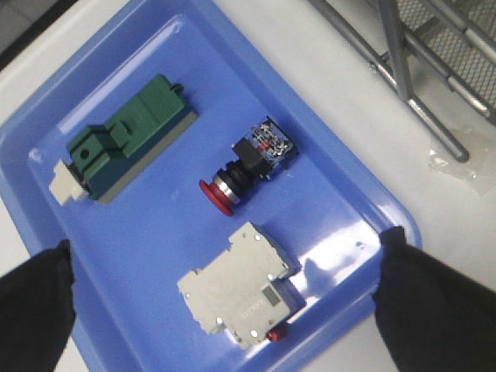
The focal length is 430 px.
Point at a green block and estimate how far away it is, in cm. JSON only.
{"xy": [110, 152], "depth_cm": 35.0}
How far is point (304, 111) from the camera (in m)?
0.316
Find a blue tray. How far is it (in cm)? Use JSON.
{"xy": [324, 207], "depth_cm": 32.4}
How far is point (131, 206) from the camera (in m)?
0.381
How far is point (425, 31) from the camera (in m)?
0.328
